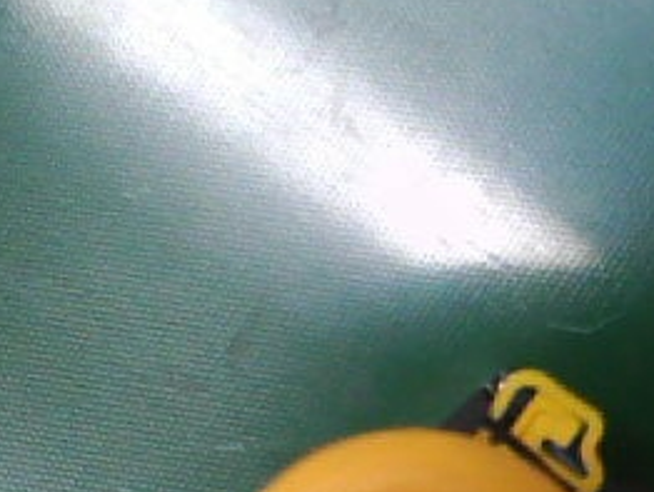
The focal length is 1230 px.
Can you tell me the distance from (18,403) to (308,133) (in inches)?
2.33

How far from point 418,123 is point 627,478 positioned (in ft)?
0.192

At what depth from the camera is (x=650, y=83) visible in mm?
173

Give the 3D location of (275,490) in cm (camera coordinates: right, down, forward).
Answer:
(-0.4, 2.1, 10.4)

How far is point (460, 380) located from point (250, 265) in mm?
35

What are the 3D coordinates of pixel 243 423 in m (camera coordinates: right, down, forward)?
(-0.012, 0.026, 0.180)

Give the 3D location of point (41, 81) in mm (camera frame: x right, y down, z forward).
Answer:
(-43, -25, 189)

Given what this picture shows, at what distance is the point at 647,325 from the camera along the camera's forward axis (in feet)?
0.562

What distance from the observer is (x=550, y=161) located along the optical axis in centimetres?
17.5

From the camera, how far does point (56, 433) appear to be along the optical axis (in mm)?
185

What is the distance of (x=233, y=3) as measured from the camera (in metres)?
0.184

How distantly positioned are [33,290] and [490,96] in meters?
0.074

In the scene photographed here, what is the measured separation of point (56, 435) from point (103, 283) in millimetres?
24

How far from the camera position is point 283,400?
17.9cm

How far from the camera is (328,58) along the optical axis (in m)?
0.181

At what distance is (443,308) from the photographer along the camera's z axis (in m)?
0.176

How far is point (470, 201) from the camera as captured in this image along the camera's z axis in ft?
0.579
